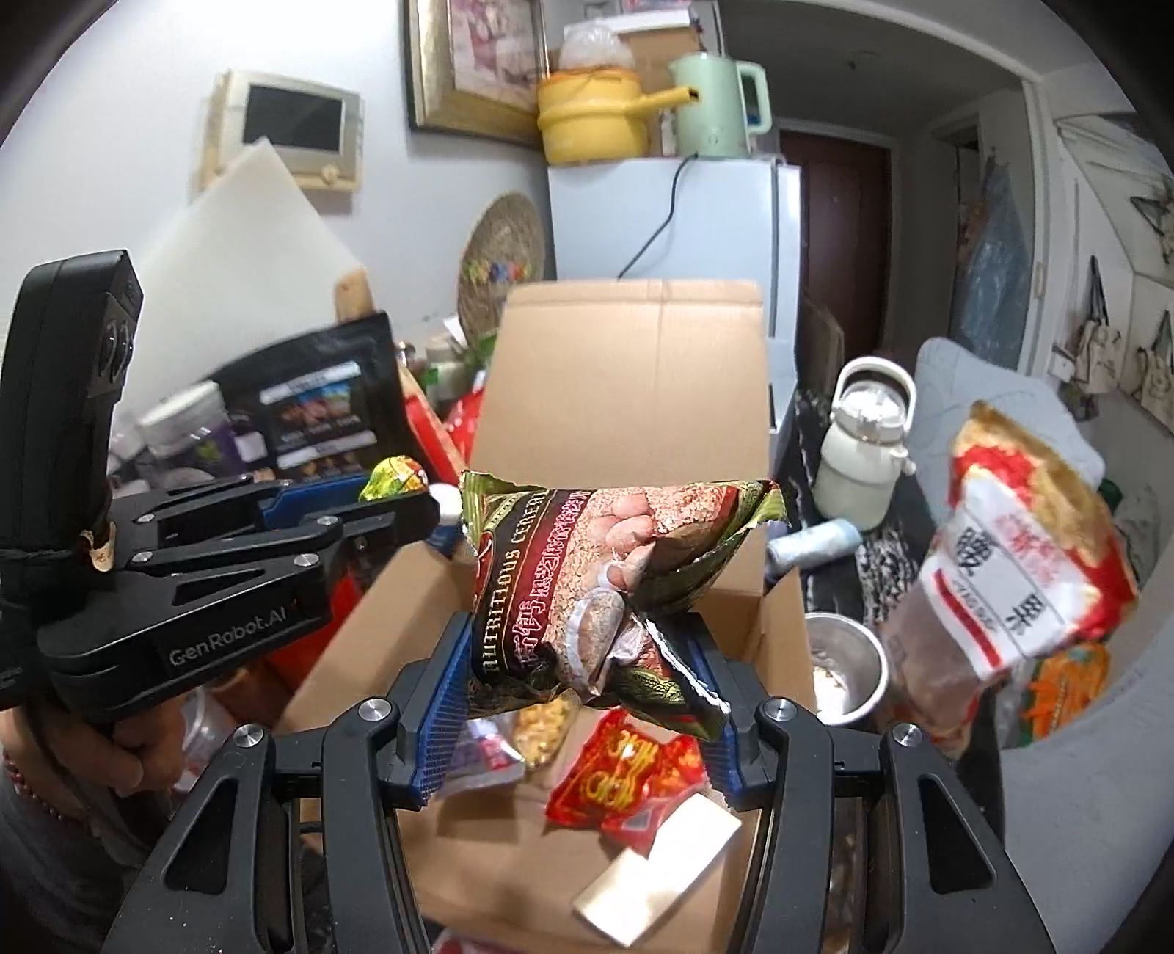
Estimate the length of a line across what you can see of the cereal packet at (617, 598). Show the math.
True span ≈ 4.6 cm
Edges: (614, 703), (622, 488)
Span in pixels = √((622 − 614)² + (703 − 488)²) = 215 px
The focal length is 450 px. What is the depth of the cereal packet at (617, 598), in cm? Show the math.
Depth = focal length × true span / span in pixels = 450 × 4.6 / 215 = 9.6 cm
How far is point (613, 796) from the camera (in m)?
0.232
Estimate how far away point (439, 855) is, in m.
0.221
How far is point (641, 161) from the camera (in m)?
0.687
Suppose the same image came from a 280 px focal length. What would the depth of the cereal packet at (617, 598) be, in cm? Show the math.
Depth = focal length × true span / span in pixels = 280 × 4.6 / 215 = 6.0 cm
